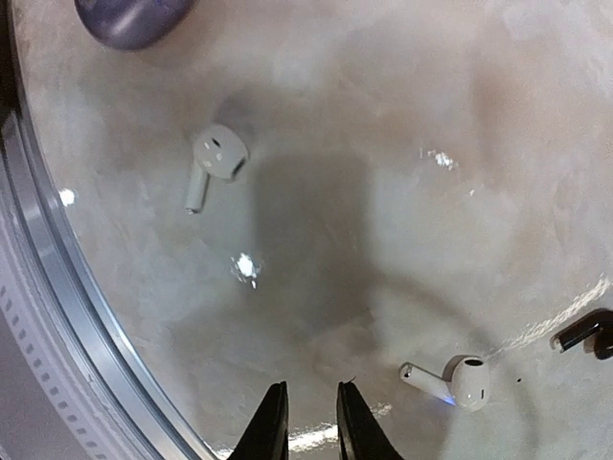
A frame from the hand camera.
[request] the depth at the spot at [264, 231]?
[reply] It's 107 mm away.
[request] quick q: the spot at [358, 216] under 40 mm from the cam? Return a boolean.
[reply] False
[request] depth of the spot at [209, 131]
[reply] Somewhere near 92 mm.
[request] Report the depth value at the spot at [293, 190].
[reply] It's roughly 102 mm from the lens.
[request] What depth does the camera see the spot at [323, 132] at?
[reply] It's roughly 98 mm from the lens.
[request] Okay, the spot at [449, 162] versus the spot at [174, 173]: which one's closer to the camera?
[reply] The spot at [449, 162], I think.
